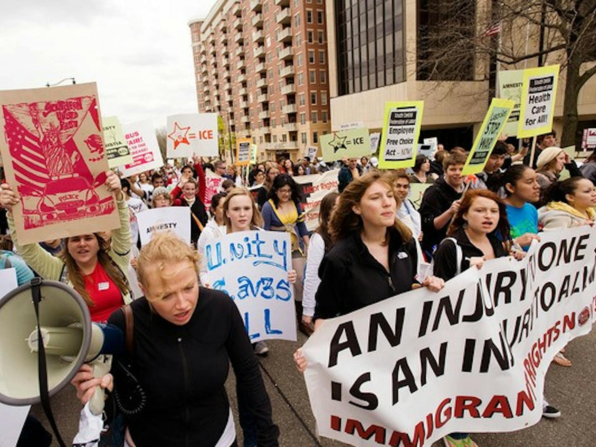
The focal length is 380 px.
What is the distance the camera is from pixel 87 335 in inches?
44.9

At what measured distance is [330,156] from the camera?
9.02 meters

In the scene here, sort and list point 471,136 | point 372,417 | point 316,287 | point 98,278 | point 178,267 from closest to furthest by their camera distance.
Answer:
1. point 178,267
2. point 372,417
3. point 98,278
4. point 316,287
5. point 471,136

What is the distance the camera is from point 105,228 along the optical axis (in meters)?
2.31

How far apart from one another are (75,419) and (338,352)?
251 centimetres

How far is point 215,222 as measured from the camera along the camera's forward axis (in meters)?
4.40

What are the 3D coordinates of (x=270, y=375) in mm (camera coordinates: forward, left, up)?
(3551, 254, -1416)

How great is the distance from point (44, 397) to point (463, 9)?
712 inches

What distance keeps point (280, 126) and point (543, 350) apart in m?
54.7

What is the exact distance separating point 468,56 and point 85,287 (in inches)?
673

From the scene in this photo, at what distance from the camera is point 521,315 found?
2432 millimetres

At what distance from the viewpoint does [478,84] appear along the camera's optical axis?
29331 millimetres

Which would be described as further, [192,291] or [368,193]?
[368,193]

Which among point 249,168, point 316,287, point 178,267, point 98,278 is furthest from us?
point 249,168

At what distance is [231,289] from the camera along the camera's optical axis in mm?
3258

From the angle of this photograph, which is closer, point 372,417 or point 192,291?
point 192,291

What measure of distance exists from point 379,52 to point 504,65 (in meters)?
11.7

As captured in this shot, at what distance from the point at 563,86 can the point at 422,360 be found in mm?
26687

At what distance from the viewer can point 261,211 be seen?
211 inches

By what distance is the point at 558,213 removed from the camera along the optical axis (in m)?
3.42

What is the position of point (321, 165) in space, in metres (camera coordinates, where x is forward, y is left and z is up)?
(16.85, -1.02, 2.55)

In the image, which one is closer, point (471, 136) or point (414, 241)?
point (414, 241)

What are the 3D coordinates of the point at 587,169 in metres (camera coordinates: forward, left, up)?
(5.91, -4.42, 0.83)
